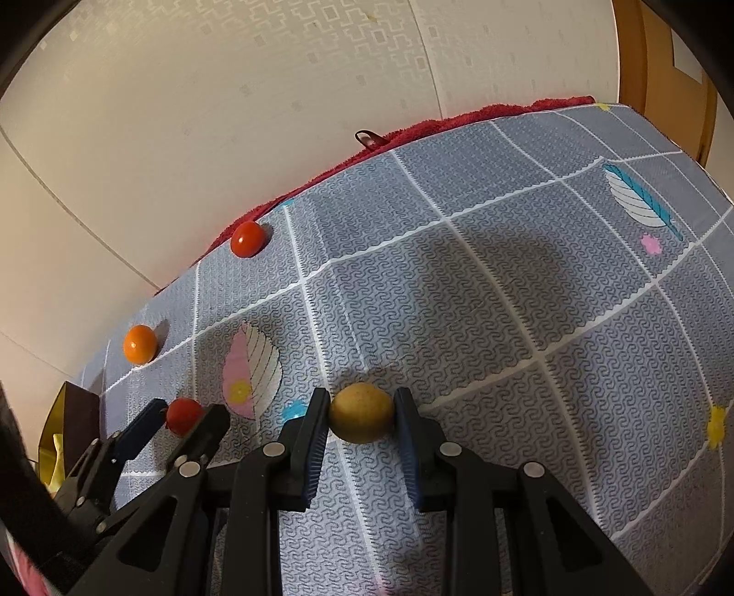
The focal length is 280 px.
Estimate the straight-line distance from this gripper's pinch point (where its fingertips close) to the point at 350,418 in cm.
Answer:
2.4

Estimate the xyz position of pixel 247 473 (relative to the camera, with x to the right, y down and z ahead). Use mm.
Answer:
(-31, 42, 65)

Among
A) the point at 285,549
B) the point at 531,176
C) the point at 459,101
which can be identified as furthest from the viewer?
the point at 459,101

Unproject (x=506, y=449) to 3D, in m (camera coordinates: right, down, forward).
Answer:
(0.064, 0.057, 0.102)

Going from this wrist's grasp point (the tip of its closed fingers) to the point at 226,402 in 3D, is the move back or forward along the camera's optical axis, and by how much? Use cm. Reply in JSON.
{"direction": "forward", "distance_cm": 3.3}

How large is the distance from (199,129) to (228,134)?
0.03 metres

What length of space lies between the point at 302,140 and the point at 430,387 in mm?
238

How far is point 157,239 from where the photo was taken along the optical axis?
9.72 inches

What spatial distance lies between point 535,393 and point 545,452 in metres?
0.03

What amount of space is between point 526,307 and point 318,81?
0.789ft

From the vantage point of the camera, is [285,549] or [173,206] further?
[173,206]

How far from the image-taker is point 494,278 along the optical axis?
5.59 inches

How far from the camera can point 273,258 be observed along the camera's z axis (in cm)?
21.1

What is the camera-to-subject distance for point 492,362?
0.12 meters

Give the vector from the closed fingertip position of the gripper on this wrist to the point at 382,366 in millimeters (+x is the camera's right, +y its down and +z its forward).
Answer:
(10, -13, 11)

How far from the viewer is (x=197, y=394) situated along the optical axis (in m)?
0.17

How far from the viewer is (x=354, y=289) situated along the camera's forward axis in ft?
0.55

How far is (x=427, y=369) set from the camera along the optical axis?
132 mm

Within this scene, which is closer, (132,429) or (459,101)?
(132,429)

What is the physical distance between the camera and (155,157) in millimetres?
178

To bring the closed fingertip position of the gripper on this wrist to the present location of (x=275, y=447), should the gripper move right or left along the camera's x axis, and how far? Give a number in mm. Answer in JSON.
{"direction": "left", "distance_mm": 27}

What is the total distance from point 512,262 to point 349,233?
110 mm

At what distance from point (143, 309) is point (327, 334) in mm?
258

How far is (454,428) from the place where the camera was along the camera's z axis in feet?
0.38

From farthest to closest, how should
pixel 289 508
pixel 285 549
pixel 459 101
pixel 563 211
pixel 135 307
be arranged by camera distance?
pixel 135 307
pixel 459 101
pixel 563 211
pixel 285 549
pixel 289 508

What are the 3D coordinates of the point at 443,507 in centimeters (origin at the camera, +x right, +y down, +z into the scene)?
(2.4, 5.3, 6.5)
